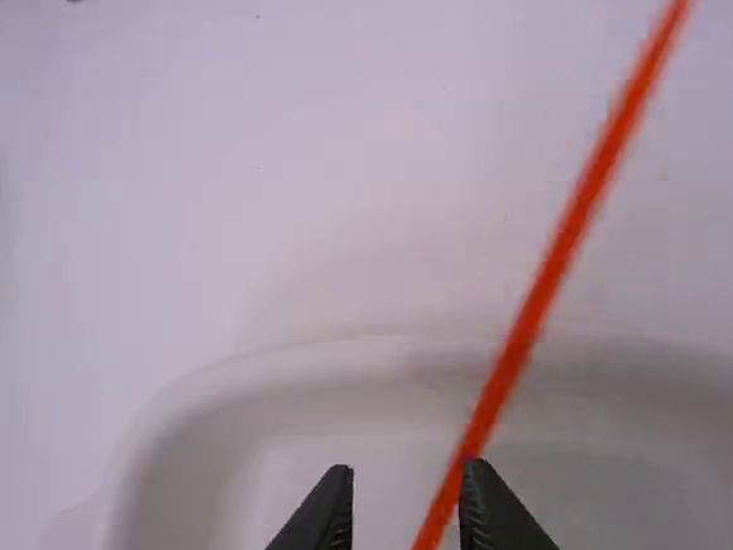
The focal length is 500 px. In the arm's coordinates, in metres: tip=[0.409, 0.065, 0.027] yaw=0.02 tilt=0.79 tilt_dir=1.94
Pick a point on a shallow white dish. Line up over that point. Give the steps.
Shallow white dish: pixel (659, 457)
Spot straight below the gripper: (479, 473)
Gap right in the image ≈ 0.050 m
Gap up in the image ≈ 0.004 m
Image right, in the arm's axes = (cos(yaw), sin(yaw)) = (cos(0.02), sin(0.02)) = (1.000, 0.020)
Image up, in the arm's axes = (-sin(yaw), cos(yaw)) = (-0.020, 1.000)
Move = gap right * image right + gap up * image up = 0.050 * (1.000, 0.020) + 0.004 * (-0.020, 1.000) = (0.050, 0.005) m
Goal = tip + move = (0.409, 0.065) + (0.050, 0.005) = (0.459, 0.070) m
Length of the move = sqrt(0.050^2 + 0.005^2) = 0.050 m
Lined up before moving (within 0.02 m)? 0.050 >= 0.02, so no
